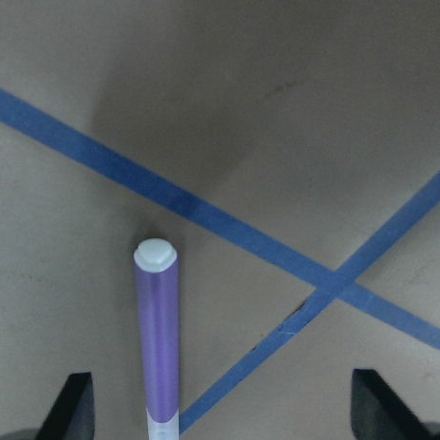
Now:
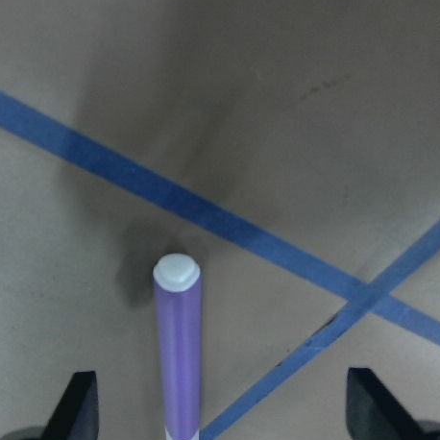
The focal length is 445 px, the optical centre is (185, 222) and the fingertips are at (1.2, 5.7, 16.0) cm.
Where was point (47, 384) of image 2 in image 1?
[35, 364]
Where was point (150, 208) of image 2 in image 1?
[131, 196]
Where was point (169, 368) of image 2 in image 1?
[149, 347]
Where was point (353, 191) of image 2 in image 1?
[316, 183]
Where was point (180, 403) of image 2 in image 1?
[159, 382]
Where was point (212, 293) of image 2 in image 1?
[190, 277]
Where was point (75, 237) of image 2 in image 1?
[62, 222]
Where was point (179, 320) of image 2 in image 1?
[157, 300]
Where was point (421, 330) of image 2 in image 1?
[386, 317]
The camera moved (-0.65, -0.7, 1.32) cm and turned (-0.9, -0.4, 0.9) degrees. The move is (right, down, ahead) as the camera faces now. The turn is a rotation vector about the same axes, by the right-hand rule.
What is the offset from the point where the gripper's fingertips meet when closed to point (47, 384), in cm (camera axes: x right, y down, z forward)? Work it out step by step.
In image 1: (35, 364)
Lens distortion: small
Without the rotation = (35, 364) rotated by (0.9, 0.4, -0.9) degrees = (41, 358)
Shift in y = 358 − 384 = -26 px
Pixels from centre = 358 − 222 = 136 px
Depth = (focal length × move down − pixels from centre × move ahead) ÷ shift = (445 × (-0.7) − 136 × 1.32) ÷ (-26) = (-311.5 − 179.52) ÷ (-26) = -491.02 ÷ (-26) = 18.9 cm
Right of the camera = (x − centre x) × depth ÷ focal length = (47 − 185) × 18.9 ÷ 445 = -5.9 cm
Down from the camera = (y − centre y) × depth ÷ focal length = (384 − 222) × 18.9 ÷ 445 = 6.9 cm
Offset = (right, down, depth) − fingertips = (-5.9, 6.9, 18.9) − (1.2, 5.7, 16.0) = (-7.1, 1.2, 2.9) cm
Between the fingers? no
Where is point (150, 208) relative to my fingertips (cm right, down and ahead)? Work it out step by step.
In image 1: (131, 196)
Lens distortion: small
Without the rotation = (131, 196) rotated by (0.9, 0.4, -0.9) degrees = (134, 190)
Shift in y = 190 − 208 = -18 px
Pixels from centre = 190 − 222 = -32 px
Depth = (focal length × move down − pixels from centre × move ahead) ÷ shift = (445 × (-0.7) − (-32) × 1.32) ÷ (-18) = (-311.5 − (-42.24)) ÷ (-18) = -269.26 ÷ (-18) = 15.0 cm
Right of the camera = (x − centre x) × depth ÷ focal length = (150 − 185) × 15.0 ÷ 445 = -1.2 cm
Down from the camera = (y − centre y) × depth ÷ focal length = (208 − 222) × 15.0 ÷ 445 = -0.5 cm
Offset = (right, down, depth) − fingertips = (-1.2, -0.5, 15.0) − (1.2, 5.7, 16.0) = (-2.4, -6.2, -1.0) cm
Between the fingers? no
